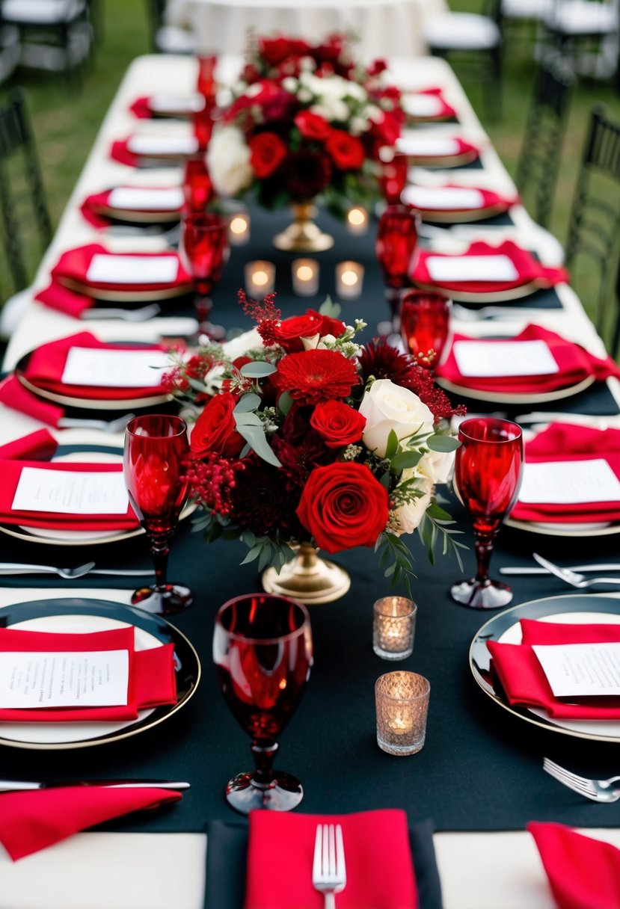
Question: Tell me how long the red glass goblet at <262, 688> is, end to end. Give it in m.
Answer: 0.17 m

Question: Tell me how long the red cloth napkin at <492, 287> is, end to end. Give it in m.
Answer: 0.22 m

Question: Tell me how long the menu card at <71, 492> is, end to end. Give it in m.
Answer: 0.12 m

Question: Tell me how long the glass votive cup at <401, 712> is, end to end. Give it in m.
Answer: 0.07 m

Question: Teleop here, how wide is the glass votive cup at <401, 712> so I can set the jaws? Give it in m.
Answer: 0.05 m

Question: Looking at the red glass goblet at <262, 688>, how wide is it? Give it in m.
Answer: 0.07 m

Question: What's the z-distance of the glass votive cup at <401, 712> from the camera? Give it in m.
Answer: 1.47 m

